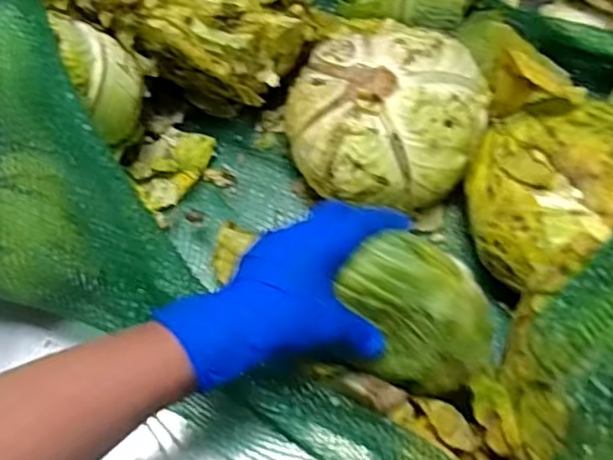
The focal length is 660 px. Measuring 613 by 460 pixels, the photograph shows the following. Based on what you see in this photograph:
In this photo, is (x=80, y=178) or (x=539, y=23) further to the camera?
(x=539, y=23)

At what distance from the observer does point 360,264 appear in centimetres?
44.0

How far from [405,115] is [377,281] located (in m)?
0.170

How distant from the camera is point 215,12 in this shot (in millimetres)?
559

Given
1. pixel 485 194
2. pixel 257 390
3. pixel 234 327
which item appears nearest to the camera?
pixel 234 327

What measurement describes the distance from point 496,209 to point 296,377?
21.3cm

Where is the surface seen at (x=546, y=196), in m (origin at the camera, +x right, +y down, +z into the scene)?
(0.181, -0.026, 0.517)

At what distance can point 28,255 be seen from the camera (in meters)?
0.489

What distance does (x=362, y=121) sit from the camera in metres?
0.549

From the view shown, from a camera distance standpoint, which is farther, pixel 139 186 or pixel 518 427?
pixel 139 186

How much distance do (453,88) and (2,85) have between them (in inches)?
14.41

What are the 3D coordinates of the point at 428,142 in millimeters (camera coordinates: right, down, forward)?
(99, -72, 548)

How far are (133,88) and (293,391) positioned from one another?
29.5 cm

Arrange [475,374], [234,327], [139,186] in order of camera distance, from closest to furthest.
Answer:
[234,327]
[475,374]
[139,186]

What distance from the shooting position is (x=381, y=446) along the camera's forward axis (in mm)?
444

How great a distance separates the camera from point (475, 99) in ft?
1.859

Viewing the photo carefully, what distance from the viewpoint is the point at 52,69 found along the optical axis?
453mm

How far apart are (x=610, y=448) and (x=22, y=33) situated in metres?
0.493

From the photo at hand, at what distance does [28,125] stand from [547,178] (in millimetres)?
405

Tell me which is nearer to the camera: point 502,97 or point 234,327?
point 234,327

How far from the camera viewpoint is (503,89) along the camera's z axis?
0.574 m

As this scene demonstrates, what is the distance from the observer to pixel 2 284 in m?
0.500

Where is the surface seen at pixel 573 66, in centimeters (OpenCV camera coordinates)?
(26.4, -16.4, 67.3)
